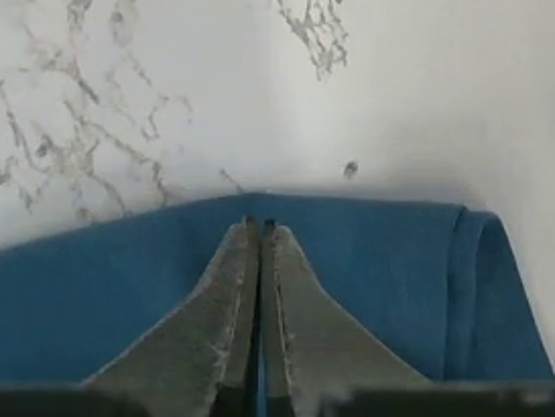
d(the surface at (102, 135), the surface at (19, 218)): 4.0 cm.
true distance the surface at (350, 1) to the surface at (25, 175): 12.6 cm.
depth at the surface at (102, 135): 27.0 cm.
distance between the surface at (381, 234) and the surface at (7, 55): 14.4 cm.
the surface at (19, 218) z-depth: 27.0 cm.
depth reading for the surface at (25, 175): 27.1 cm.
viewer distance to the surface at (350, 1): 26.7 cm.
